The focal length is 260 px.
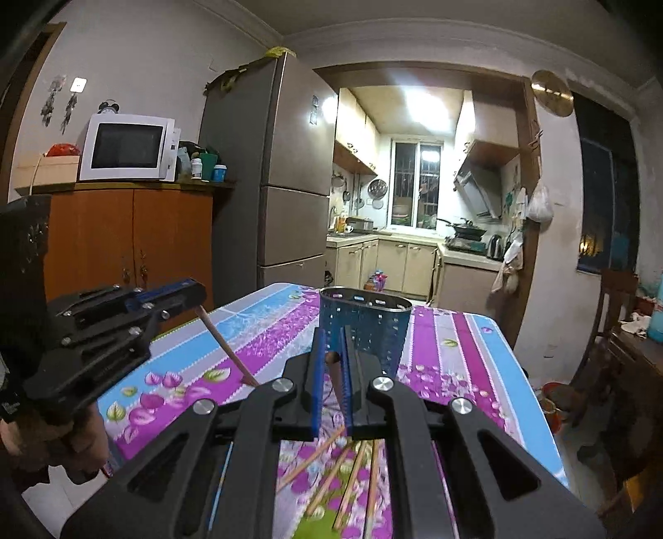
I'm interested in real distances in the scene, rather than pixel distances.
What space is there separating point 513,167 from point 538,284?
997 mm

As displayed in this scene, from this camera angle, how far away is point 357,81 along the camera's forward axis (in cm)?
150.2

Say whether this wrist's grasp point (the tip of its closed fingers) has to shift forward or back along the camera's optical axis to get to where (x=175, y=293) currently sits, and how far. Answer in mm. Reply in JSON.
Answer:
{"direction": "forward", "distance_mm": 19}

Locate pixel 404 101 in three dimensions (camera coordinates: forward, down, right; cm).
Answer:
(218.4, -185.2, 76.7)

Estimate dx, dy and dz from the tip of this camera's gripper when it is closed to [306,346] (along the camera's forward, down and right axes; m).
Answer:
(0.376, 0.111, -0.054)

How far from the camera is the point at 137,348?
0.09 metres

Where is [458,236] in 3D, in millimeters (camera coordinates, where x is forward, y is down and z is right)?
(2157, -355, 1178)

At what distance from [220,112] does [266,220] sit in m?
0.73

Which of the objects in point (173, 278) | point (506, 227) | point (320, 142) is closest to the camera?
point (173, 278)

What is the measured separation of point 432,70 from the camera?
3.819ft

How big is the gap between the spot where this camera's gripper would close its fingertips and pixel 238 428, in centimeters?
7.7

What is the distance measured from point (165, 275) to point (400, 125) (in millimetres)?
3280

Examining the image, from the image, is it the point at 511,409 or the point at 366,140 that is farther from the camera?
the point at 366,140

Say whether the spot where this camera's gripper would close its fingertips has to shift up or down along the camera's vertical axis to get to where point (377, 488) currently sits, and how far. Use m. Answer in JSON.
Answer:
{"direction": "down", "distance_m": 0.195}

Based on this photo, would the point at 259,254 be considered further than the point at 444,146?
No

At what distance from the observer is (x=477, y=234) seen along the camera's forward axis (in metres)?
2.06

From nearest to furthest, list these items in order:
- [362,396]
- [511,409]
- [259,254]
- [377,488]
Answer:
[362,396], [377,488], [511,409], [259,254]

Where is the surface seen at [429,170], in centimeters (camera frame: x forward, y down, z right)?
(334.3, -153.9, 142.5)

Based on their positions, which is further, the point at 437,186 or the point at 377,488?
the point at 437,186

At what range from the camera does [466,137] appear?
173.5 cm

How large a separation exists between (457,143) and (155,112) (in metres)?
2.96

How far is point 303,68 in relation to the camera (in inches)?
37.71

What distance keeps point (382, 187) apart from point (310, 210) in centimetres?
253.0

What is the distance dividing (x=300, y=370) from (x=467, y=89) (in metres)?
2.06

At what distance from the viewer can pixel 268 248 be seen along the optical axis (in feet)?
3.49

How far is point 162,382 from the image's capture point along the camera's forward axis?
322 millimetres

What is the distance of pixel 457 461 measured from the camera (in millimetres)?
49
